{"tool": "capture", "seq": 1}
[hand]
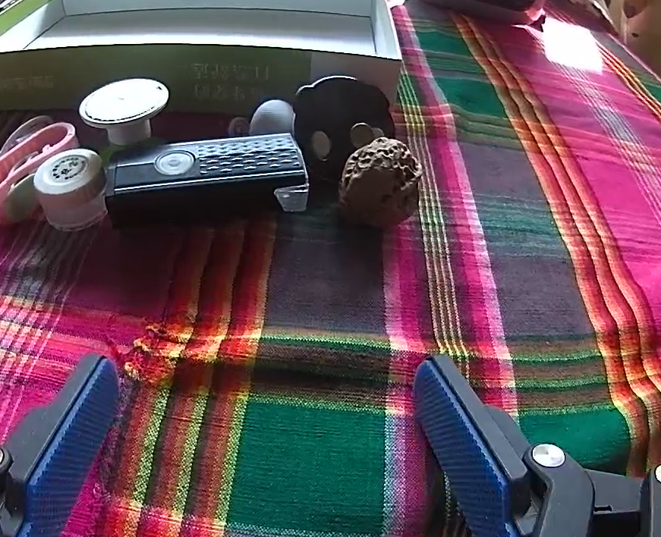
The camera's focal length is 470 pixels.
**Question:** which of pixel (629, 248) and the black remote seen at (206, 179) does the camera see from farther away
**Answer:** pixel (629, 248)

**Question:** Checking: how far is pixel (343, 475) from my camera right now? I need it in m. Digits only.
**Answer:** 0.108

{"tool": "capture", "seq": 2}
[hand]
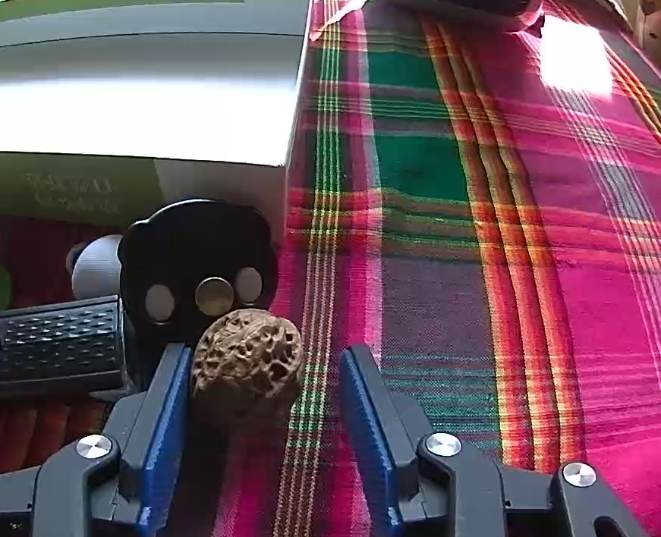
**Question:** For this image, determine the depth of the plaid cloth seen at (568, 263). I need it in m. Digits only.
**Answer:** 0.162

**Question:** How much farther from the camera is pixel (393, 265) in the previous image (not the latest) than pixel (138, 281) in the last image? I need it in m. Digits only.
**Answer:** 0.039

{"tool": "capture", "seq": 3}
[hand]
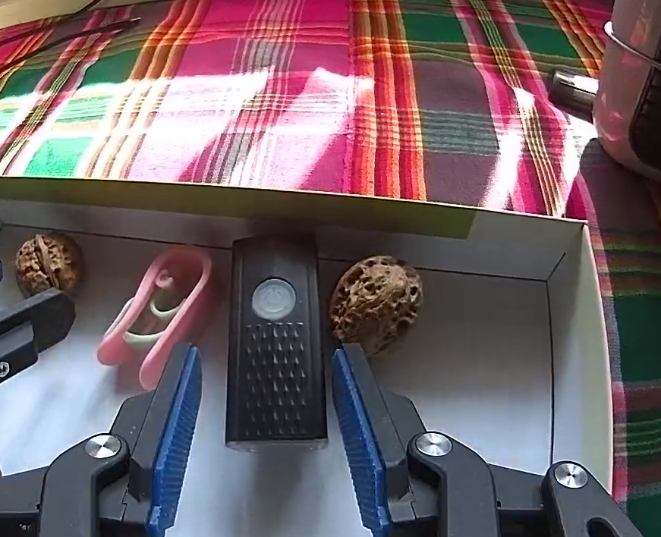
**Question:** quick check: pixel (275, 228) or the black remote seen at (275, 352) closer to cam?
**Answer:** black remote seen at (275, 352)

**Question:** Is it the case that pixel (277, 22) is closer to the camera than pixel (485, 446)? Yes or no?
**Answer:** No.

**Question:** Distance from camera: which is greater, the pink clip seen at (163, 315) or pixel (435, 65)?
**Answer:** pixel (435, 65)

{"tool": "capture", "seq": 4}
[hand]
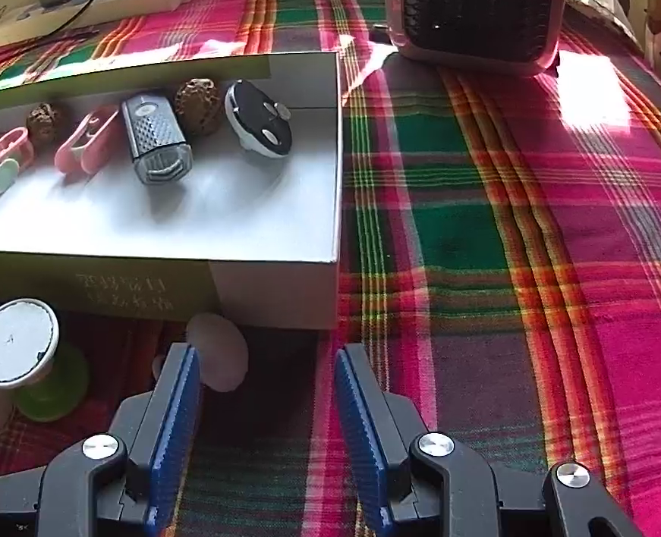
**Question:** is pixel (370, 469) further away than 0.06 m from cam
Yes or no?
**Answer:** Yes.

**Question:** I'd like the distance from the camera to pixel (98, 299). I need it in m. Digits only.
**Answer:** 0.150

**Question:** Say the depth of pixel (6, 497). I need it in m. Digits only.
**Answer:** 0.061

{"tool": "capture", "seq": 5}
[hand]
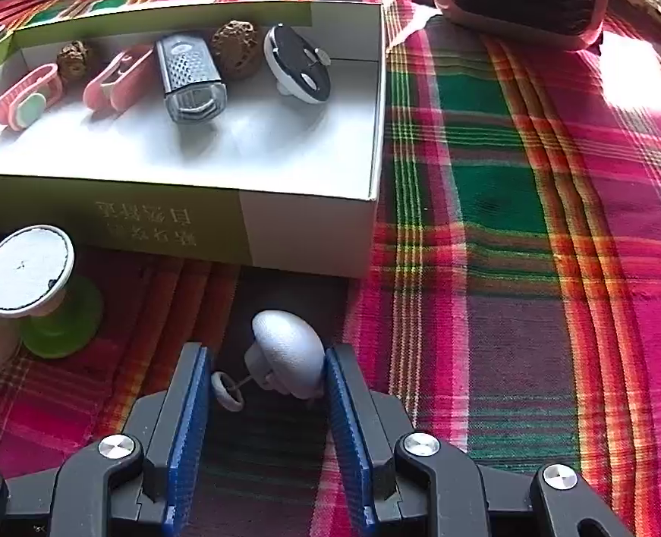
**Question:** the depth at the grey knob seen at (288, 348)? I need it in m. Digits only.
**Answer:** 0.114

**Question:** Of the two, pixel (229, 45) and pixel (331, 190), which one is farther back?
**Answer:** pixel (229, 45)

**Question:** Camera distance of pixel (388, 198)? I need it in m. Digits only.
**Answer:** 0.176

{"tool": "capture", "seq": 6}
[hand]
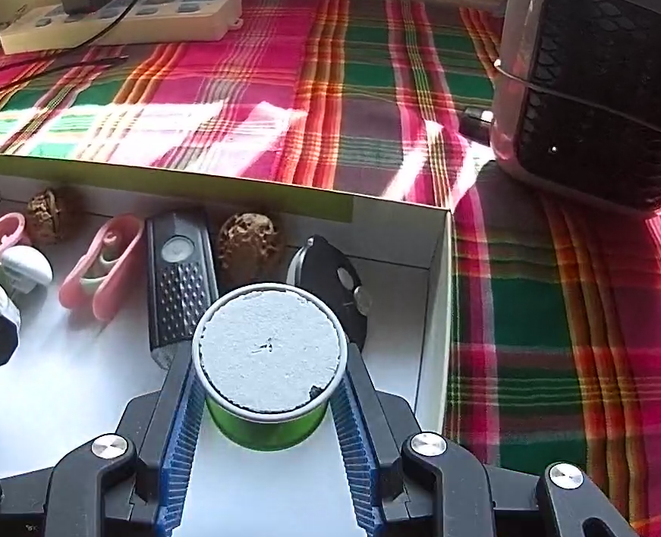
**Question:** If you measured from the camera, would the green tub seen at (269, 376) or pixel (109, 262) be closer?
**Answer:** green tub seen at (269, 376)

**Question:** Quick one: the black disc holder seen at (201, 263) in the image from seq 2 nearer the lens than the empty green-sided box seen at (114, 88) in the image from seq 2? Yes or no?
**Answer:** Yes.

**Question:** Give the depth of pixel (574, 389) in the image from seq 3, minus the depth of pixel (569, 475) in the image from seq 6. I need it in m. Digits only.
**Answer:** 0.051

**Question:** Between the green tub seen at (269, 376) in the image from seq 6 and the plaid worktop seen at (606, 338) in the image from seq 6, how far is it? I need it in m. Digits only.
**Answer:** 0.161

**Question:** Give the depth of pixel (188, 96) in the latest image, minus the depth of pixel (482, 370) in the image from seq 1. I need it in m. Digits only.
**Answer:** 0.155

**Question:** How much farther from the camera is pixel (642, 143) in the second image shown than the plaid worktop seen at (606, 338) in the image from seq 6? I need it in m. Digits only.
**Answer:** 0.036

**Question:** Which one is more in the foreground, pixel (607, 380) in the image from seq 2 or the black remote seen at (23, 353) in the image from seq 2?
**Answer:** black remote seen at (23, 353) in the image from seq 2

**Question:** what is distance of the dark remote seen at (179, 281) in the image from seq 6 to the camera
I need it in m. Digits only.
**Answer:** 0.162

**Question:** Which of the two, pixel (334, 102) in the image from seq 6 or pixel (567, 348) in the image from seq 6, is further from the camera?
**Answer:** pixel (334, 102) in the image from seq 6

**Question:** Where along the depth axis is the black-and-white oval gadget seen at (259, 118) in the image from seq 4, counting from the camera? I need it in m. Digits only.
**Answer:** 0.207

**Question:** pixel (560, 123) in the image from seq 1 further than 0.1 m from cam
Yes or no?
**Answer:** Yes.

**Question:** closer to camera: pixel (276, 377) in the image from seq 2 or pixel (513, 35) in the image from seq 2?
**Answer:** pixel (276, 377) in the image from seq 2

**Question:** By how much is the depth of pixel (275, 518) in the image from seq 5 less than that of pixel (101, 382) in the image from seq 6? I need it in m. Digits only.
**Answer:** 0.050

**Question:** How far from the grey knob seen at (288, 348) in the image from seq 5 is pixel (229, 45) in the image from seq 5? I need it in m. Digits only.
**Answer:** 0.163

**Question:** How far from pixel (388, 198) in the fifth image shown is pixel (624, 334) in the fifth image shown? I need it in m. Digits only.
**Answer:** 0.103

